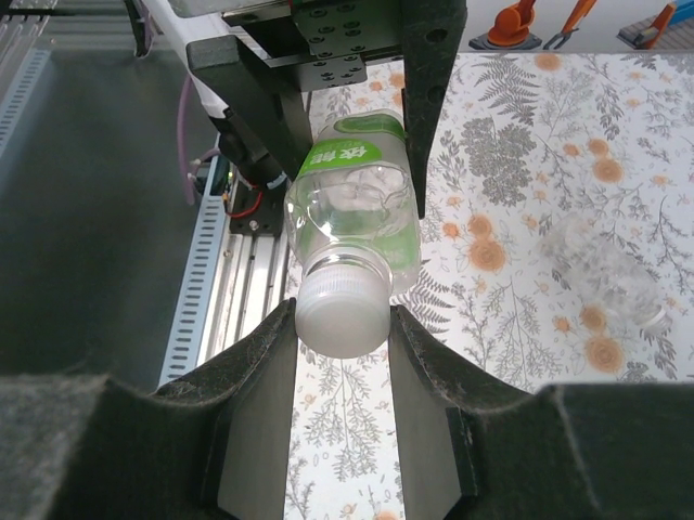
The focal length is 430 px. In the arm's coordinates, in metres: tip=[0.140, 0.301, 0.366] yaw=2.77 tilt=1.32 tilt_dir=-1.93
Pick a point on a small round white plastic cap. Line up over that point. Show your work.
Small round white plastic cap: at (343, 308)
Where the gripper would land: (344, 313)
Error right in the picture ≈ 0.001 m
Error up in the picture ≈ -0.004 m
Picture right, in the arm's axes = (cos(yaw), sin(yaw)) = (cos(2.77), sin(2.77)) = (-0.932, 0.363)
Picture up, in the arm's axes = (-sin(yaw), cos(yaw)) = (-0.363, -0.932)
Move = error right × picture right + error up × picture up = 0.001 × (-0.932, 0.363) + (-0.004) × (-0.363, -0.932) = (0.001, 0.004) m
Target = tip + move = (0.140, 0.301) + (0.001, 0.004) = (0.141, 0.305) m
Length of the move = √(0.001² + 0.004²) = 0.004 m
Lined up to begin with (within 0.02 m)? 0.004 < 0.02, so yes
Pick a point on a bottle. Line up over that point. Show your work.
Bottle: at (350, 206)
Where the gripper would land: (344, 313)
Error right in the picture ≈ 0.002 m
Error up in the picture ≈ 0.044 m
Picture right, in the arm's axes = (cos(yaw), sin(yaw)) = (cos(2.77), sin(2.77)) = (-0.932, 0.363)
Picture up, in the arm's axes = (-sin(yaw), cos(yaw)) = (-0.363, -0.932)
Move = error right × picture right + error up × picture up = 0.002 × (-0.932, 0.363) + 0.044 × (-0.363, -0.932) = (-0.018, -0.040) m
Target = tip + move = (0.140, 0.301) + (-0.018, -0.040) = (0.122, 0.261) m
Length of the move = √((-0.018)² + (-0.040)²) = 0.044 m
Lined up to begin with (within 0.02 m)? 0.044 ≥ 0.02, so no
